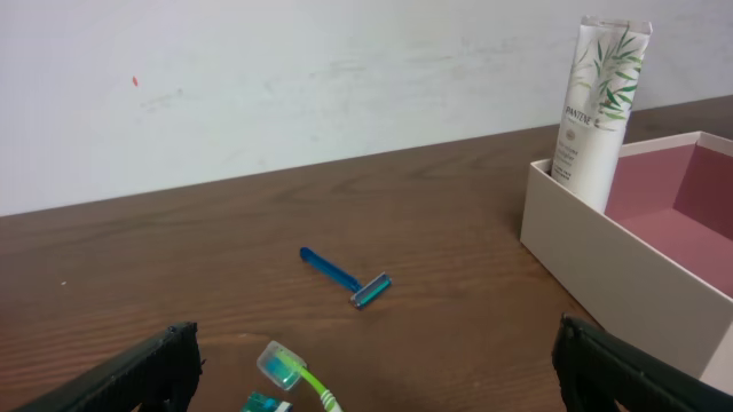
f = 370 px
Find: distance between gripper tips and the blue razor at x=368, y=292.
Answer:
About 245 mm
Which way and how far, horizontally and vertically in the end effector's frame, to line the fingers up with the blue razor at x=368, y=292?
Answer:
1 mm left and 145 mm down
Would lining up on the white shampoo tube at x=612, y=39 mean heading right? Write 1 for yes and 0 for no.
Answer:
1
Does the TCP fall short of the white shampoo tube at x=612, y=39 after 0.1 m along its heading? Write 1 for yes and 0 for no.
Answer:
1
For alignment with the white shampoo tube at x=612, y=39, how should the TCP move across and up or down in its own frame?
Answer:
169 mm right and 64 mm up
